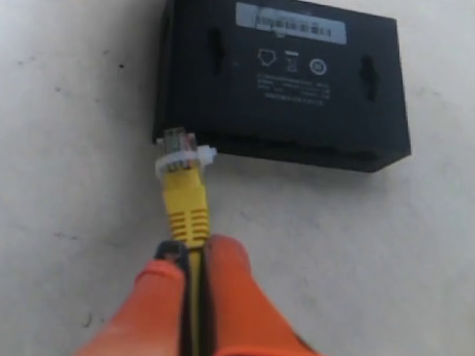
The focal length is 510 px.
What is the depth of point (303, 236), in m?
0.170
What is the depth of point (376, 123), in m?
0.167
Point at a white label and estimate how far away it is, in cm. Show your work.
Position in the image: (285, 23)
Edge pixels: (236, 13), (346, 34)
Size in pixels = sqrt((346 - 236)^2 + (34 - 13)^2) = 112 px
True size: about 4.0 cm
Depth = focal length * true size / size in pixels = 510 * 4.0 / 112 = 18.2 cm
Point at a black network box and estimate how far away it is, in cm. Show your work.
Position in the image: (273, 78)
Edge pixels: (161, 55), (405, 105)
Size in pixels = sqrt((405 - 161)^2 + (105 - 55)^2) = 249 px
True size: about 8.3 cm
Depth = focal length * true size / size in pixels = 510 * 8.3 / 249 = 17.0 cm
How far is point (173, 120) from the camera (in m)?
0.149
